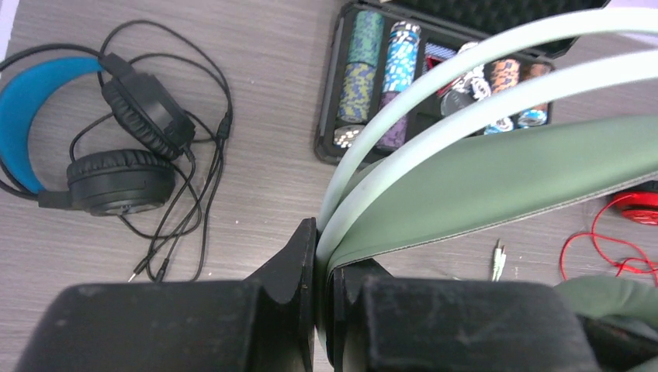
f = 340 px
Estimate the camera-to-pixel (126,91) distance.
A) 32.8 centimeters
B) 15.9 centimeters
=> A)
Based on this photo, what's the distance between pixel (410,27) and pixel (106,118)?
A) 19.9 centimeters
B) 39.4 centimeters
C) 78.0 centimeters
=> B)
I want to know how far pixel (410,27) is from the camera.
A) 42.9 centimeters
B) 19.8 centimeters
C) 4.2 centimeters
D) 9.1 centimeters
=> A)
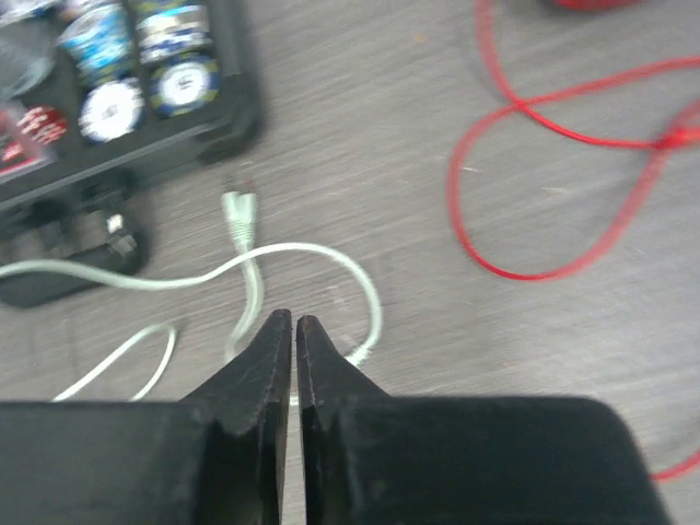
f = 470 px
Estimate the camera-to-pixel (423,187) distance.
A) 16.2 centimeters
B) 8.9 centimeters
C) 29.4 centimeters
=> C)
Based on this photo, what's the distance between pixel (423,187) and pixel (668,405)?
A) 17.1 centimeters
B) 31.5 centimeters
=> A)
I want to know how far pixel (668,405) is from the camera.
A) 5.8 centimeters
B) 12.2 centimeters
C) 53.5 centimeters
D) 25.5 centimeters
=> D)
